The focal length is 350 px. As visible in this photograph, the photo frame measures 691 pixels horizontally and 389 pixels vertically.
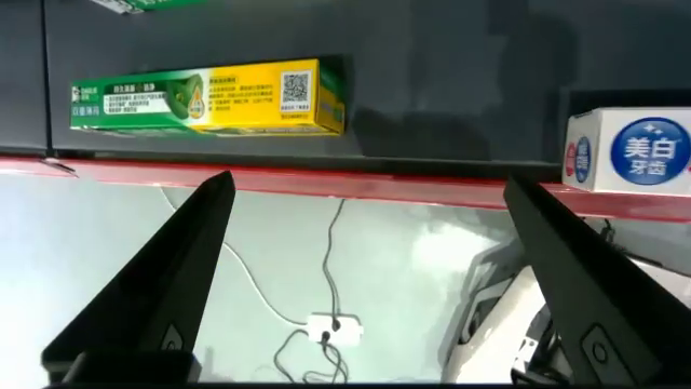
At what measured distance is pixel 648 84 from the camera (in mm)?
177

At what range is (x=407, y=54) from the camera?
0.701ft

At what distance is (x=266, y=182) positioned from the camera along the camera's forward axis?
26.8cm

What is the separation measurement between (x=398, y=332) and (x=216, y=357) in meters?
0.759

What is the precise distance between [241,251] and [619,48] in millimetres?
1239

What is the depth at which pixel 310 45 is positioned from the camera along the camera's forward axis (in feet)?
0.767

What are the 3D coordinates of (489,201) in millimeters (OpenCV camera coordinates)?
(89, 1, 221)

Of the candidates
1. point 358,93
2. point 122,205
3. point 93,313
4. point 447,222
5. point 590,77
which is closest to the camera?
point 93,313

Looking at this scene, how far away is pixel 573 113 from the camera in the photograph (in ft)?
0.622

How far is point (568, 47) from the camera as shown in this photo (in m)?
0.187

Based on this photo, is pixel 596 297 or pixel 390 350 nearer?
pixel 596 297

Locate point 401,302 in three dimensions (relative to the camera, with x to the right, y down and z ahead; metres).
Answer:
(0.173, 0.323, 1.121)

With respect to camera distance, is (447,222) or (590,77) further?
(447,222)

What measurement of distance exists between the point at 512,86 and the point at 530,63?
0.049 feet

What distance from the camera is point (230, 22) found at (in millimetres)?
251

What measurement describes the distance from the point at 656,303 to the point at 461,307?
106.7 centimetres

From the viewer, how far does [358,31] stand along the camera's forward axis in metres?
0.222
